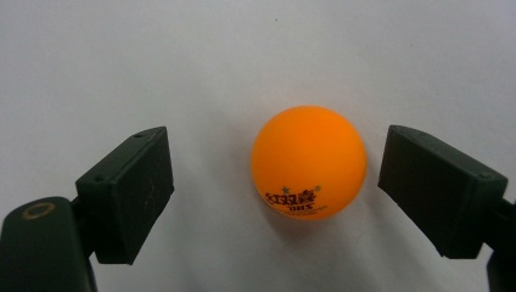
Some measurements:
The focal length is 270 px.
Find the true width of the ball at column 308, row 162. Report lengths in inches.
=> Something like 1.5 inches.
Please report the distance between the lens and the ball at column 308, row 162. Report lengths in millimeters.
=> It's about 78 millimeters away.
